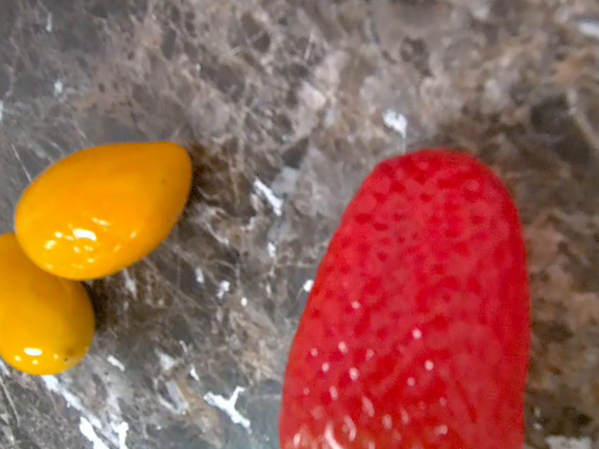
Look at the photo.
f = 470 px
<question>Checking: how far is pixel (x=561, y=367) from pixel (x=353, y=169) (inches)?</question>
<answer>approximately 2.0 inches</answer>
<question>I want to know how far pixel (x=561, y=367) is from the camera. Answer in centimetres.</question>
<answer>approximately 7.2 centimetres</answer>
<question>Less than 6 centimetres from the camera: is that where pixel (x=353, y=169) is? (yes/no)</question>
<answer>no</answer>
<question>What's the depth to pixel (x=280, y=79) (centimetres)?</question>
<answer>approximately 9.7 centimetres</answer>
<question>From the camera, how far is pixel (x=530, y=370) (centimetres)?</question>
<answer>approximately 7.6 centimetres</answer>
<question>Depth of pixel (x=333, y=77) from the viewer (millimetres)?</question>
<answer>approximately 91 millimetres</answer>
